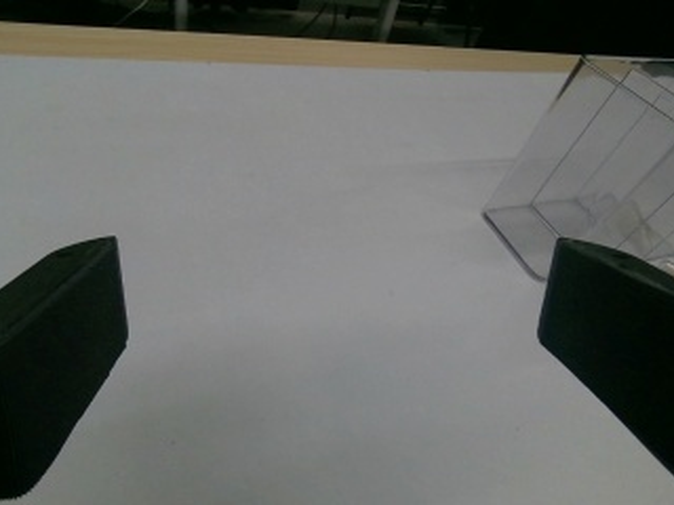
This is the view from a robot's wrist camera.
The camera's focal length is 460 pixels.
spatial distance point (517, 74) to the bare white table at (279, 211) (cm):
33.9
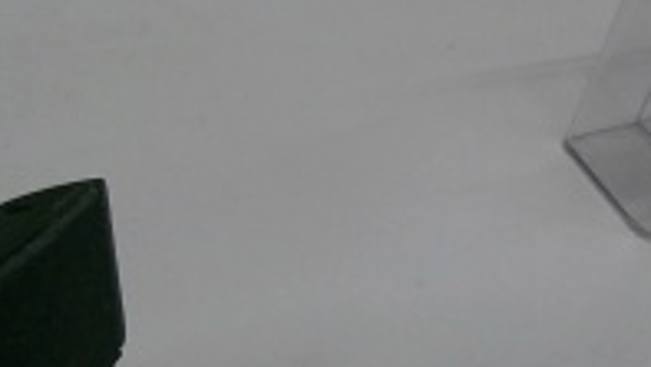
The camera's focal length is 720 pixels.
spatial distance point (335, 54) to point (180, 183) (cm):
10.0
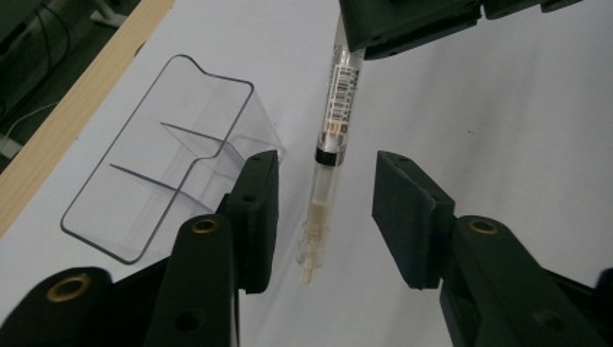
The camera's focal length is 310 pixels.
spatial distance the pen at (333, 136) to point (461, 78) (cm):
21.8
